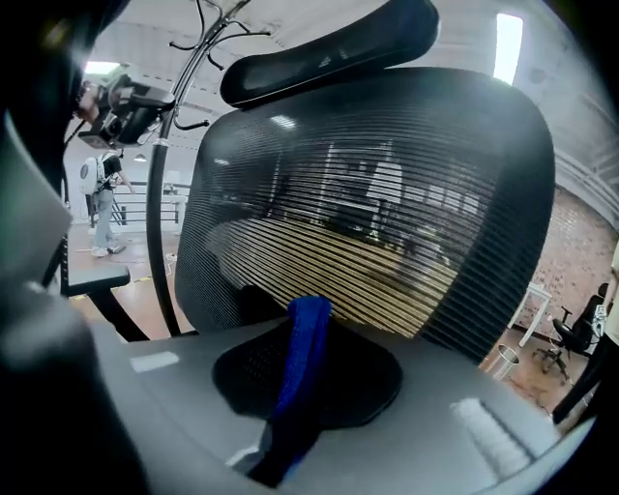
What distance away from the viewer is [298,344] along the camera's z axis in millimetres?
85

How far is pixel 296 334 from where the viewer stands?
0.289 feet

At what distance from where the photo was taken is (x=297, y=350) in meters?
0.08

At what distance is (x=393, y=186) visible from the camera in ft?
0.33

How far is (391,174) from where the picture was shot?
0.10 meters

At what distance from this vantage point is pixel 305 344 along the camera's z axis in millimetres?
85
